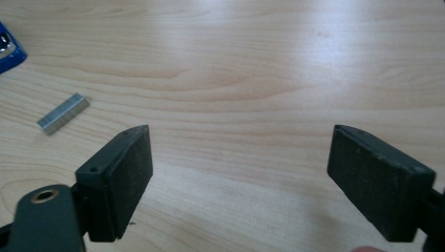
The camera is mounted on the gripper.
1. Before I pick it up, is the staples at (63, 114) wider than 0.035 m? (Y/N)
N
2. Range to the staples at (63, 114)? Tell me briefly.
Roughly 0.17 m from the viewpoint.
